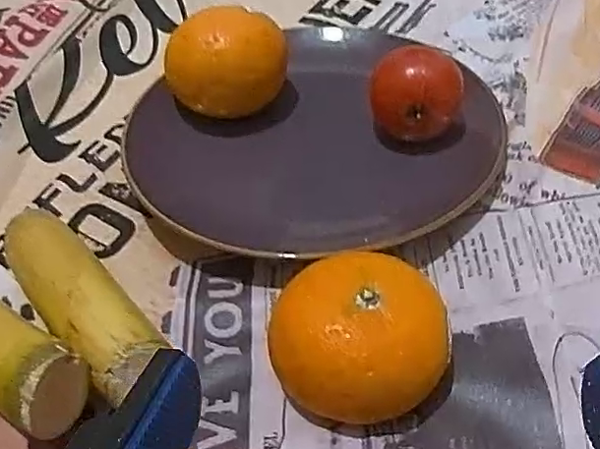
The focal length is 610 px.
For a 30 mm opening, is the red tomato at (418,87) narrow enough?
no
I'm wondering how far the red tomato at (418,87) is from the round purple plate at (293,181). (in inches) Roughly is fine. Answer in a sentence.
Between the round purple plate at (293,181) and the red tomato at (418,87), the distance is 3 in.
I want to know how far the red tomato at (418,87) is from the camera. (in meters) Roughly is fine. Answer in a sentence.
Looking through the camera, the red tomato at (418,87) is about 0.29 m away.
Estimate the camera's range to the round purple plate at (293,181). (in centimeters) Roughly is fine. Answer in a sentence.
The camera sees the round purple plate at (293,181) at a depth of 29 cm.
